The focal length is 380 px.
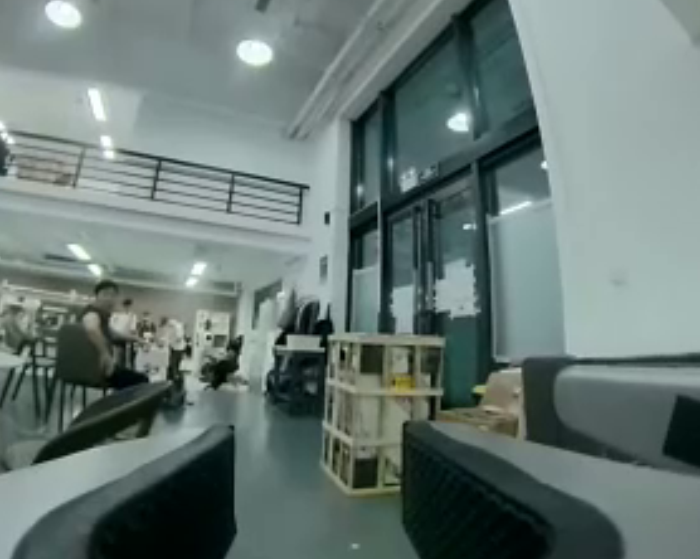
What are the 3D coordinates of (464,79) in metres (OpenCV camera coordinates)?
(1.212, -2.036, 3.532)

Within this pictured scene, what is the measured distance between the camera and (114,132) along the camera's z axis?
5414mm

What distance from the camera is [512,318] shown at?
117.15 inches

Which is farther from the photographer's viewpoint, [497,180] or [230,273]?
[230,273]

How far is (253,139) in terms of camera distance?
600.6 centimetres

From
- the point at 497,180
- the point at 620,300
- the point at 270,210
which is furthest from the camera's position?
the point at 270,210

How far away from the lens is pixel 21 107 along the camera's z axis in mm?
4714

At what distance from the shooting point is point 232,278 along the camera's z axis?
6853 millimetres

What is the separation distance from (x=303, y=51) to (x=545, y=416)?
5.649 metres

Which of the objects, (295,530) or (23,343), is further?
(23,343)

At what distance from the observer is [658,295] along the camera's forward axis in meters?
1.722

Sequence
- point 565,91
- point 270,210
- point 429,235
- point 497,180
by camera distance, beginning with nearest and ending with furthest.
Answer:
point 565,91
point 497,180
point 429,235
point 270,210

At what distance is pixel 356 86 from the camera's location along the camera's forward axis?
194.55 inches

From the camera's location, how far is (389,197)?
15.056 ft

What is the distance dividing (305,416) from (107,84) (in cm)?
577.2

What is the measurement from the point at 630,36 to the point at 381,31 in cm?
313.3

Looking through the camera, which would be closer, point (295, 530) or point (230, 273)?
point (295, 530)

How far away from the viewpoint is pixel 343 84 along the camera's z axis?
5109mm

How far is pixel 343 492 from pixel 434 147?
3548mm

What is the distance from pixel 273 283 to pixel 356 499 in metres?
5.624

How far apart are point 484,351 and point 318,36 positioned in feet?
15.531

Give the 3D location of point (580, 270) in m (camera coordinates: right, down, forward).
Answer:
(1.385, -0.032, 2.127)

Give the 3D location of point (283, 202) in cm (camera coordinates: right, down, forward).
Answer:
(-107.8, -124.4, 598.7)
